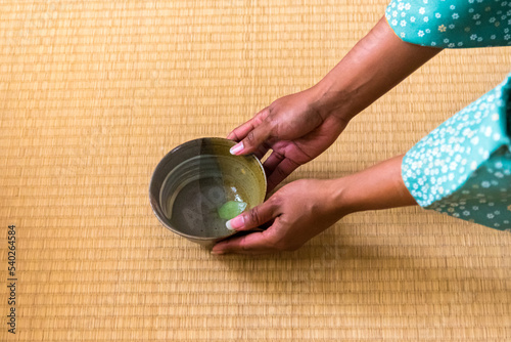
Input: Is the brown ceramic bowl located at (203,187)'s width bigger than 10 centimeters?
Output: yes
Input: Tell me the distance from the viewpoint to the brown ceramic bowl located at (203,187).
Output: approximately 77.2 centimeters
